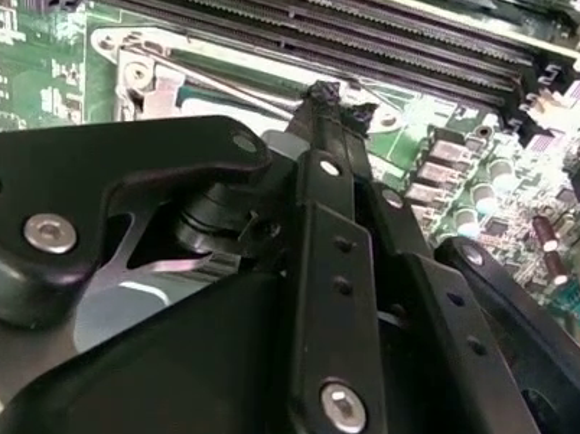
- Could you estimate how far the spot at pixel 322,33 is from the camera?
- 166 mm
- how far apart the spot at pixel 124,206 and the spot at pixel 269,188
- 32 mm
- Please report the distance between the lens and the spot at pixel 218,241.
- 109 mm
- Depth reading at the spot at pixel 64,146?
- 86 mm
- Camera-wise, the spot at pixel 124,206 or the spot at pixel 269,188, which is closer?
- the spot at pixel 124,206
